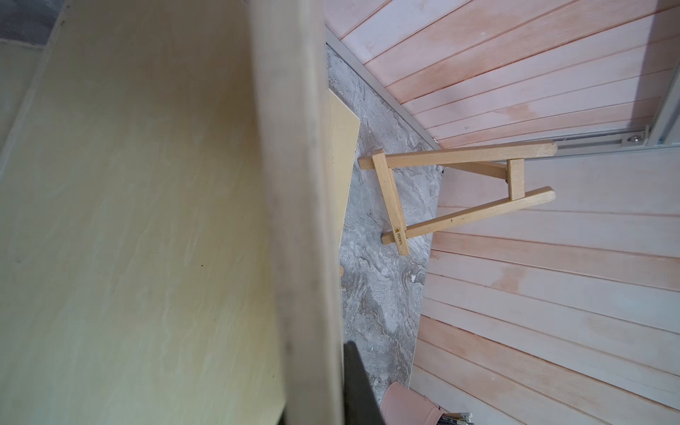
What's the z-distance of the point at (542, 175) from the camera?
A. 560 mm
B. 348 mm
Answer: A.
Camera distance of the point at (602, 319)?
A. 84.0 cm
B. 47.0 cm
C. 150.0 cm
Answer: B.
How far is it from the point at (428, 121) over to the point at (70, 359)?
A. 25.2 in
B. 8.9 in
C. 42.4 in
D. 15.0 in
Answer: A.
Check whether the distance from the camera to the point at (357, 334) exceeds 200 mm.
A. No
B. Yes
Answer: B.
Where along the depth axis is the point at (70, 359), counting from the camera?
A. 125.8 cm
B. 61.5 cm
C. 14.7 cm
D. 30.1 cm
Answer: C.
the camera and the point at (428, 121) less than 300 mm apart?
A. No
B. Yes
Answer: A.
